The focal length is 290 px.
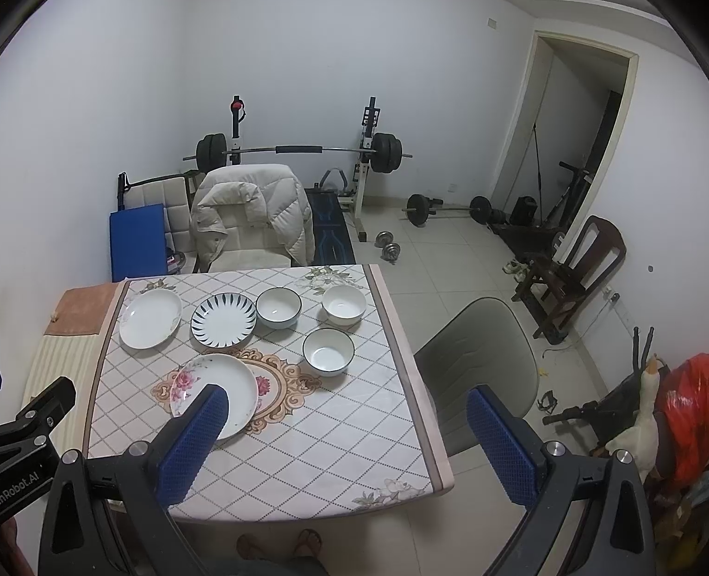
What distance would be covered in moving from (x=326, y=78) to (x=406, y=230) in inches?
55.58

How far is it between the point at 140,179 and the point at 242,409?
56.34 inches

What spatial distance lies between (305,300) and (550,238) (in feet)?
9.97

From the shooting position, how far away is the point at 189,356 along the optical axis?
581mm

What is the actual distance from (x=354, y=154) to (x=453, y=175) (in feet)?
3.32

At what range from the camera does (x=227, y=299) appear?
0.71m

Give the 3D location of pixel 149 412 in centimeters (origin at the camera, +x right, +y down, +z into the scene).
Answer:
(-45.0, 26.7, 46.0)

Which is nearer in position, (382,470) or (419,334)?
(382,470)

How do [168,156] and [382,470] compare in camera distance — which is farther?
[168,156]

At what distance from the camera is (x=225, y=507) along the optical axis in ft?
1.20

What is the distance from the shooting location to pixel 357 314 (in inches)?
28.95

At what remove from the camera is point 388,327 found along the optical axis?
72.2 cm

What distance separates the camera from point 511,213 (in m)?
2.79

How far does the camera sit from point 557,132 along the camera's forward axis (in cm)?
208.1

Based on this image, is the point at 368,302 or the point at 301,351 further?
the point at 368,302

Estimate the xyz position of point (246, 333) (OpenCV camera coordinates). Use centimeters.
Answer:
(-26.3, 10.8, 65.3)

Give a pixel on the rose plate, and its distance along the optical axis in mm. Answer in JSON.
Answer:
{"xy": [237, 384], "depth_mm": 554}

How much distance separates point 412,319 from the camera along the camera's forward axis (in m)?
1.66
